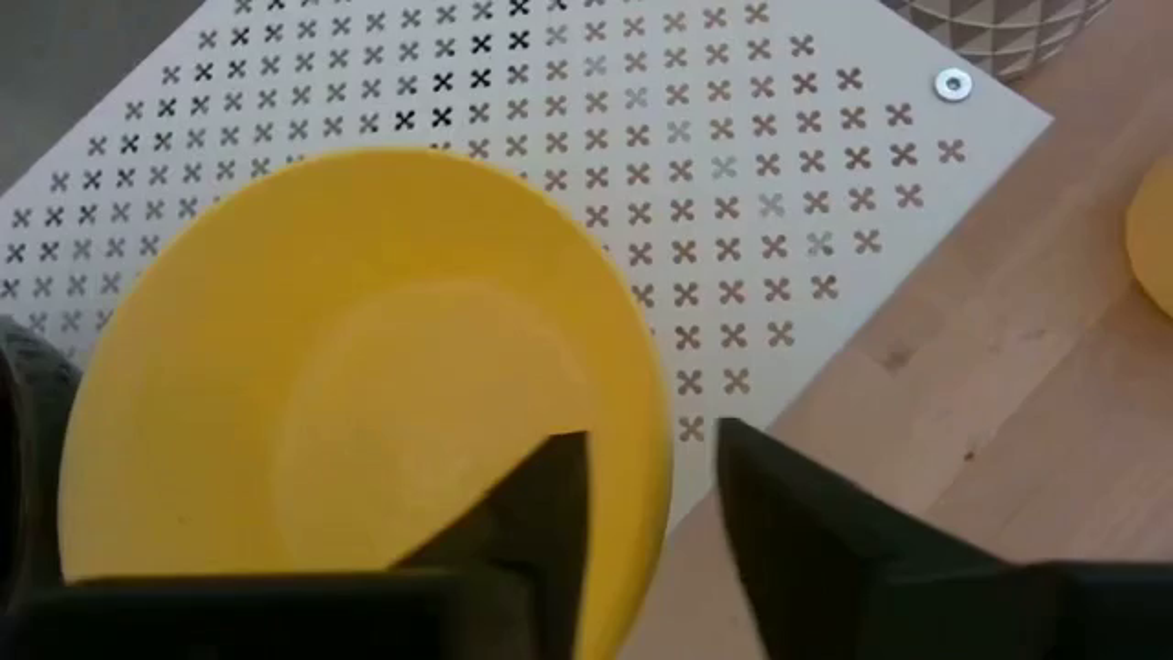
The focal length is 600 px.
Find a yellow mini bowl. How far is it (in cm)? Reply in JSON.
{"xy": [349, 422], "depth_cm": 13.8}
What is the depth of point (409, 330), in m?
0.138
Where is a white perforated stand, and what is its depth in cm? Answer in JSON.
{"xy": [734, 165], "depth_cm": 15.4}
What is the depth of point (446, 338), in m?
0.137
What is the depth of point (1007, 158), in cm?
14.6
